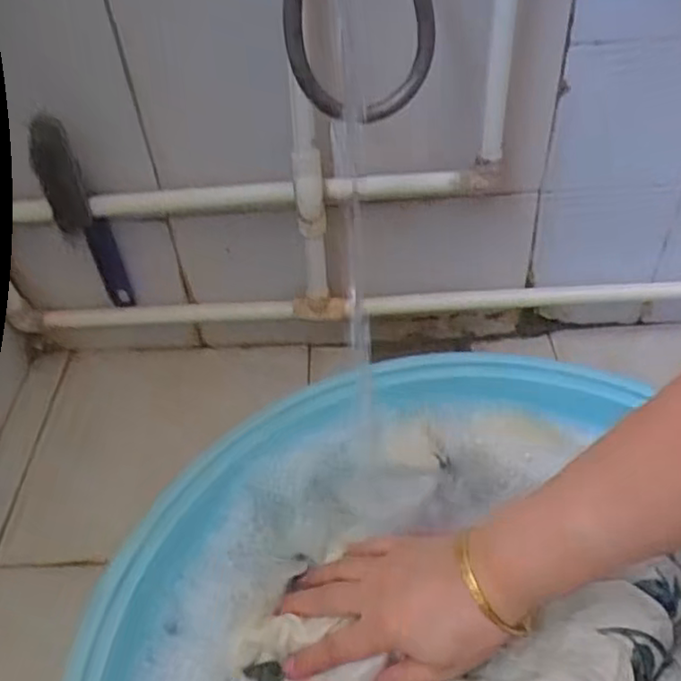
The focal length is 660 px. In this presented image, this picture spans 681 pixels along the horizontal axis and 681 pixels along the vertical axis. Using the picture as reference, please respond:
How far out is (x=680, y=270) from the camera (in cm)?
76.1

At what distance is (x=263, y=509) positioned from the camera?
20.10 inches

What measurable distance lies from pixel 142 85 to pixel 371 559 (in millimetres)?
473

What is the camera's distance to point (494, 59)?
76.6 cm

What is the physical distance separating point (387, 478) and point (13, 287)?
0.488 meters

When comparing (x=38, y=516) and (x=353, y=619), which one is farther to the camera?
(x=38, y=516)

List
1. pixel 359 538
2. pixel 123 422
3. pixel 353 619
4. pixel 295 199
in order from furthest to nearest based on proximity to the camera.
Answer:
pixel 123 422 > pixel 295 199 > pixel 359 538 > pixel 353 619

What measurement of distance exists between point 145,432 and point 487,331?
42.7 cm

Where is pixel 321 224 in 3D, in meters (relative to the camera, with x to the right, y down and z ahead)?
(-0.019, -0.117, 0.662)

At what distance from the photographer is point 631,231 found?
0.735m

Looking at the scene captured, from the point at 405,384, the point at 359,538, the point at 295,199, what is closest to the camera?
the point at 359,538

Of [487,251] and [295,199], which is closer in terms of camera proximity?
[295,199]

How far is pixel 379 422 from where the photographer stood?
1.824 feet

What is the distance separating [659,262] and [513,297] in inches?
6.87

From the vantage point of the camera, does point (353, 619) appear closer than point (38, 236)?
Yes

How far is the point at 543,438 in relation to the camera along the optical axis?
1.784 feet

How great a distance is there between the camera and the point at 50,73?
23.59 inches

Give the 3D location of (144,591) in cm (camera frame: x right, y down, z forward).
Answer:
(-13.8, 17.8, 46.5)

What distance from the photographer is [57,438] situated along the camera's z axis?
0.711 m

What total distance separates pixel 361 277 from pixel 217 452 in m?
0.300

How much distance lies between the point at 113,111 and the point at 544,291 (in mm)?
490

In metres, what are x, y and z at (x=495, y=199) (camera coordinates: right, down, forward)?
(0.164, -0.150, 0.698)

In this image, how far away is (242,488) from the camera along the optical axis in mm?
514
